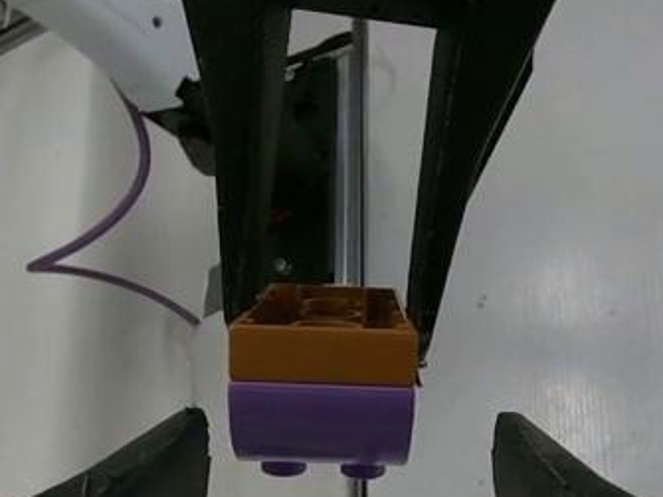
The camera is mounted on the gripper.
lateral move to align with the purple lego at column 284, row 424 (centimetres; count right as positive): -1.0
